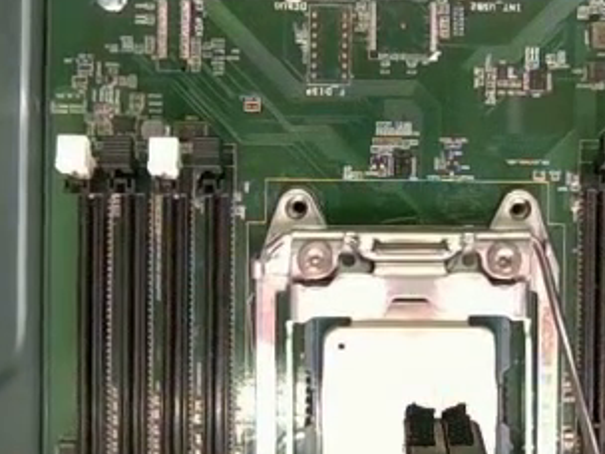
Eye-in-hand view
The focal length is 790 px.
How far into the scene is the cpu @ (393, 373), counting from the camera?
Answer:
194 millimeters
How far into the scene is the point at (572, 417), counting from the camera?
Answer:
200 millimeters
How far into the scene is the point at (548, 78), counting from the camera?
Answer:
195 millimeters
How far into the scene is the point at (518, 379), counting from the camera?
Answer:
199 millimeters
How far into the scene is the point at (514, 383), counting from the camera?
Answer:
199 millimeters
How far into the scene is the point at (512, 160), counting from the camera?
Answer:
197 millimeters
